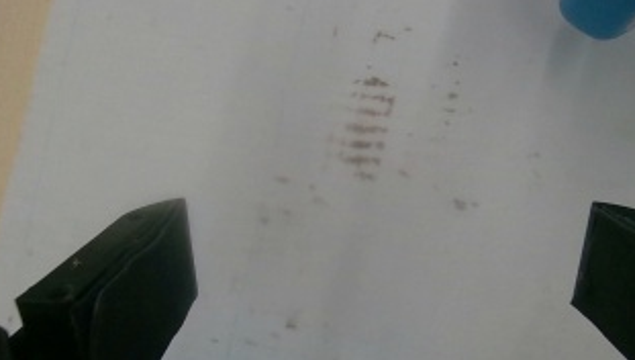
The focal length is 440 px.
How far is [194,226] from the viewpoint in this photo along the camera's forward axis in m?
0.330

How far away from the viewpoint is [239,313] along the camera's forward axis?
318 millimetres

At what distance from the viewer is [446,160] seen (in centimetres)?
30.2

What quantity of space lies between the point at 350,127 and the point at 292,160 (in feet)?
0.154

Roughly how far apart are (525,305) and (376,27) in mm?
218

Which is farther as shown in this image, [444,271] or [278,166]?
[278,166]

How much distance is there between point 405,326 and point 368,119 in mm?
146

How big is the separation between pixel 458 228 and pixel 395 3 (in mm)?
165

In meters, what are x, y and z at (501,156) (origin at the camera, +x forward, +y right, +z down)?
(0.296, 0.125, -0.016)

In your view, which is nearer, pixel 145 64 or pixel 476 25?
pixel 476 25

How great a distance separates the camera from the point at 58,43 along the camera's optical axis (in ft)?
1.190

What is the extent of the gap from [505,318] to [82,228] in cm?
31.6

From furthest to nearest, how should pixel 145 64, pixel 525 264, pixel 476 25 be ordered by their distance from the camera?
pixel 145 64, pixel 476 25, pixel 525 264

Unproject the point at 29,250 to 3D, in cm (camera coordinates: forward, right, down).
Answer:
(35.2, -22.3, 5.5)

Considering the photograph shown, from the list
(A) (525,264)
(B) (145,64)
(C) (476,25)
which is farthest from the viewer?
(B) (145,64)

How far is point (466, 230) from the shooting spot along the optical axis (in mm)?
295

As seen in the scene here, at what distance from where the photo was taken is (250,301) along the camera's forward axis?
317 mm

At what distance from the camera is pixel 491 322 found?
0.942ft

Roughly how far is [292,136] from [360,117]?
0.164 ft

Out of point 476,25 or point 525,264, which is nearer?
point 525,264

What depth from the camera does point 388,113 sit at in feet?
1.024

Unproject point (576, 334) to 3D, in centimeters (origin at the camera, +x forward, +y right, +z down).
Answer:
(27.7, 17.1, 10.2)

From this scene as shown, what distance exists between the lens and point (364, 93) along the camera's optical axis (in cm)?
31.7
